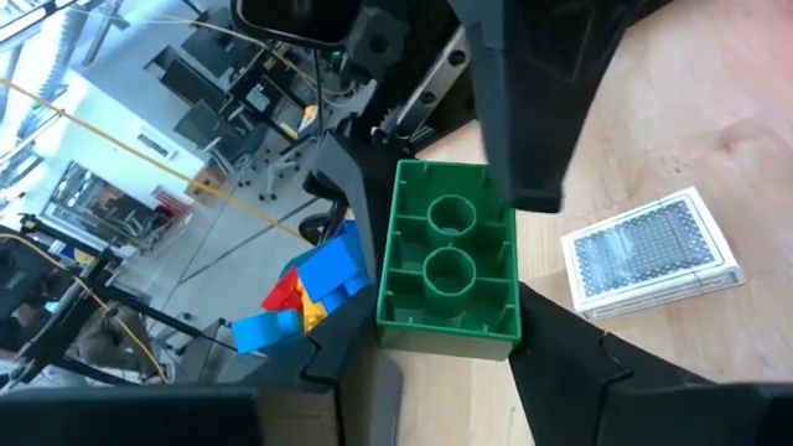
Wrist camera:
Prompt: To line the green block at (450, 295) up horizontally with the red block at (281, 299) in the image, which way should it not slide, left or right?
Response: right

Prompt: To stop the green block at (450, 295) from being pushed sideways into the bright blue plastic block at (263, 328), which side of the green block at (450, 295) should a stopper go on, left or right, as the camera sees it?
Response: left

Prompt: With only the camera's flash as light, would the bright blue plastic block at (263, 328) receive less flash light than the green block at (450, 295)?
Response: yes

